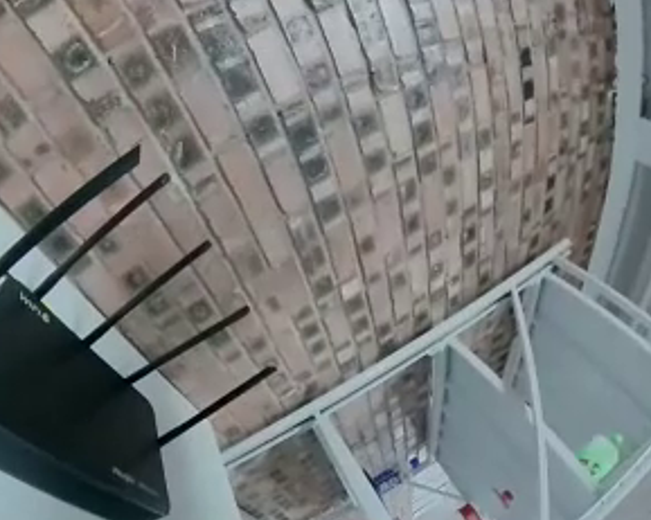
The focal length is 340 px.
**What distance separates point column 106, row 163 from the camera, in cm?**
about 45.2 centimeters

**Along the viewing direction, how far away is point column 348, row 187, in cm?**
about 69.6 centimeters

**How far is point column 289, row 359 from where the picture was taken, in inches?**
about 31.8 inches

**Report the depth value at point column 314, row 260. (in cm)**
about 72.5 centimeters

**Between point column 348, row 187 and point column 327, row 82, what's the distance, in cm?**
about 19.5 centimeters

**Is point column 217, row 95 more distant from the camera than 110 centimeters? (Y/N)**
N

